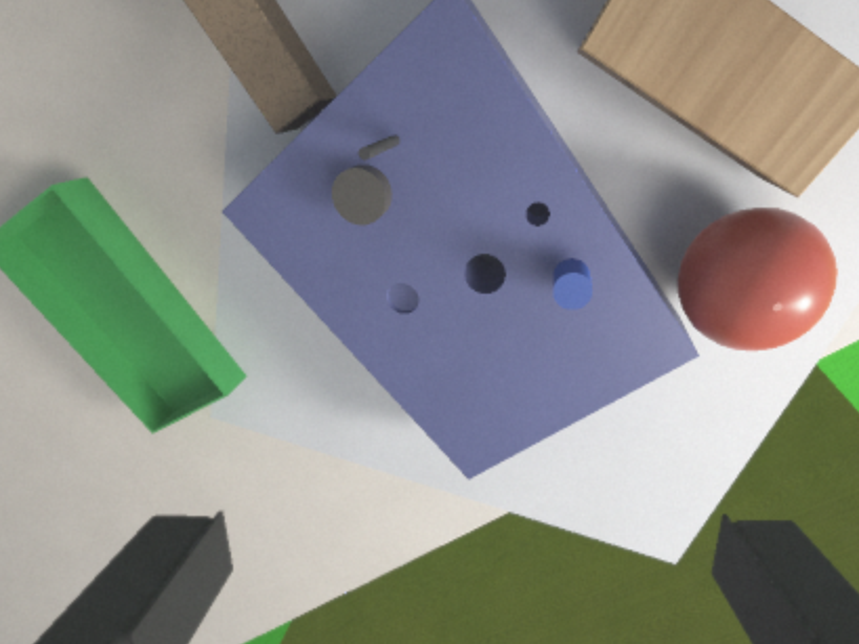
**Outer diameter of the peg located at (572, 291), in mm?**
17mm

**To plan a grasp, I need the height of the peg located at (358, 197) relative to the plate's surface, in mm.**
11mm

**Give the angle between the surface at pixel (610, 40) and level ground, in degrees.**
0°

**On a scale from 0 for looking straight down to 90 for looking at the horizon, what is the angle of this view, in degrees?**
26°

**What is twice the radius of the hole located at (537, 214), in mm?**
11mm

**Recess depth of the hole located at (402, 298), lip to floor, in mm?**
4mm

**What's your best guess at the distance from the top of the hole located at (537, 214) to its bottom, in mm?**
19mm

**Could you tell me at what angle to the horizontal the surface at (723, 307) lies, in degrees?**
37°

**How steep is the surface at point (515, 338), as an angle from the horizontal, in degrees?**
0°

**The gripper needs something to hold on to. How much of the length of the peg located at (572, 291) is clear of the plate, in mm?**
20mm

